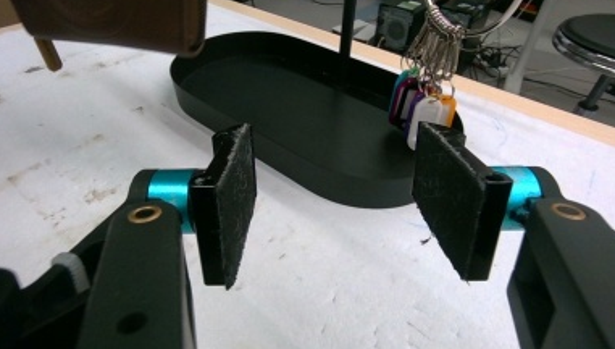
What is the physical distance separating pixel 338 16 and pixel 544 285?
244.0 centimetres

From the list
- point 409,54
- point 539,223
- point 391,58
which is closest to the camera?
point 539,223

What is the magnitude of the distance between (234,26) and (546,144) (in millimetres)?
416

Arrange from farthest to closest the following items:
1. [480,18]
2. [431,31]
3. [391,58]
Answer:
[480,18] > [391,58] > [431,31]

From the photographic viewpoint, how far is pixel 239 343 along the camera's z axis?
7.32 inches

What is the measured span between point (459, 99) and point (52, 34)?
0.35 m

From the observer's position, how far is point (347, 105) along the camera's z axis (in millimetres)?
352

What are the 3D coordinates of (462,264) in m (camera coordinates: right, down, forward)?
(0.039, 0.022, 0.087)

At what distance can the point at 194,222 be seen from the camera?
0.272ft

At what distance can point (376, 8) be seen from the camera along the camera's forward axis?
2.38 m

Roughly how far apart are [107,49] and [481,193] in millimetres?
493

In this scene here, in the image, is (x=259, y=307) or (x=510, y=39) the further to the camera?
(x=510, y=39)

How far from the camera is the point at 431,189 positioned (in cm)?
10.3

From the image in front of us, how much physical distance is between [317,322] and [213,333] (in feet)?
0.18

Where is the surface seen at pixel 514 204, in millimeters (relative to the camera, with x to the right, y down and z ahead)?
(49, 7, 83)

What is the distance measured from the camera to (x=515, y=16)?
235.9 centimetres

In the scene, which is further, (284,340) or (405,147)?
(405,147)

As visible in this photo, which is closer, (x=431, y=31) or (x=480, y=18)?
(x=431, y=31)

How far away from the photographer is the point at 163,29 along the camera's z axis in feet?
0.60

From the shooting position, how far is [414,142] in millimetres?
291

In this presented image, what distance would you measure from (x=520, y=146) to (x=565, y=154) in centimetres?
3.7

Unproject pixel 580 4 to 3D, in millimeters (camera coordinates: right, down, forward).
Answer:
(1057, -660, 1342)

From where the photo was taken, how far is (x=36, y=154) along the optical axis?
291 mm
